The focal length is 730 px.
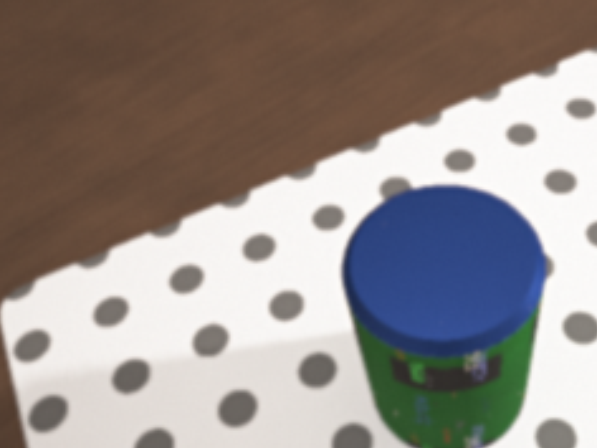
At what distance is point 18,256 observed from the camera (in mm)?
439

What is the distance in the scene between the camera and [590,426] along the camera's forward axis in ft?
1.03

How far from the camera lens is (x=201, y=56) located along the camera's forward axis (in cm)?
51.6

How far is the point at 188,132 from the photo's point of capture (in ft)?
1.56

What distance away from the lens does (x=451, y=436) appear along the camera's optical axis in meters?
0.29

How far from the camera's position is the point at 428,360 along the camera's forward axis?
0.24m

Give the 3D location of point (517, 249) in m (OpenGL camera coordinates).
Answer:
(0.077, -0.009, -0.250)

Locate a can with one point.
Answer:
[446, 315]

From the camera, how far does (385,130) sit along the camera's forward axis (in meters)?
0.45

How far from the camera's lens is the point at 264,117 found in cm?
47.1

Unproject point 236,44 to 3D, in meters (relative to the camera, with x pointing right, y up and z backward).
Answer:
(-0.039, 0.121, -0.517)
